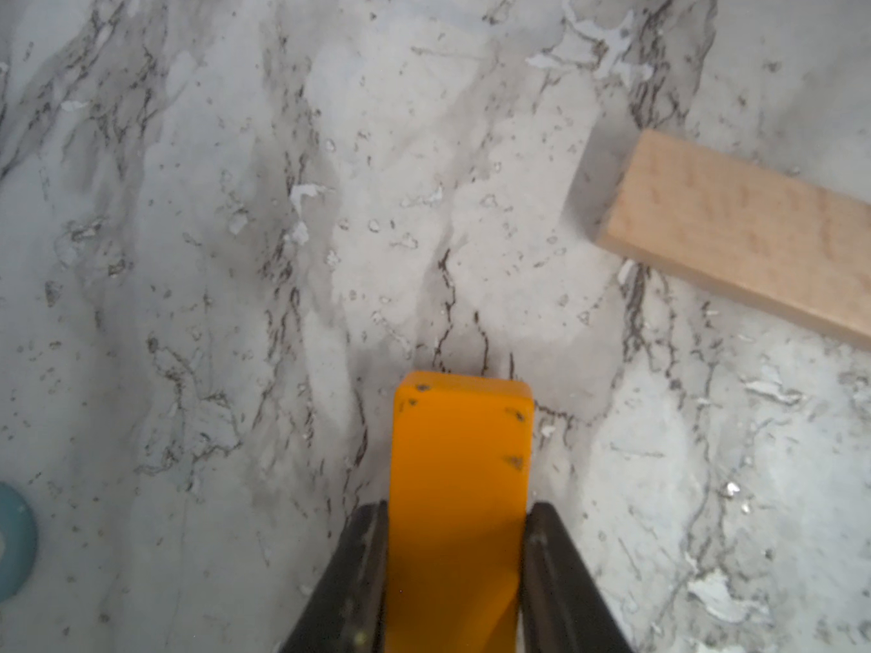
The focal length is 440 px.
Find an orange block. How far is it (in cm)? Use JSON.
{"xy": [463, 420], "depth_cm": 7.8}
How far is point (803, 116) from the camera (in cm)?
11.0
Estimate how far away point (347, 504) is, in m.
0.115
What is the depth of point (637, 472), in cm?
10.8
